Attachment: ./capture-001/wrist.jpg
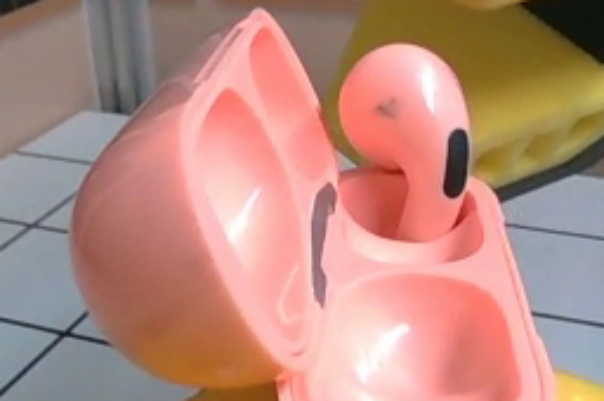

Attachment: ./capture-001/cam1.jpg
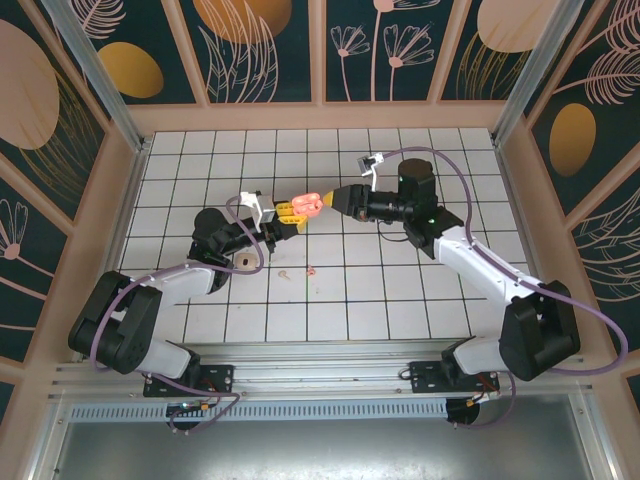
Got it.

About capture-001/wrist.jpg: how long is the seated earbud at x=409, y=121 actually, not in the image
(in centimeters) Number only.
1.9
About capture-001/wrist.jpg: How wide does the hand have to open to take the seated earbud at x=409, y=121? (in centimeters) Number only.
1.2
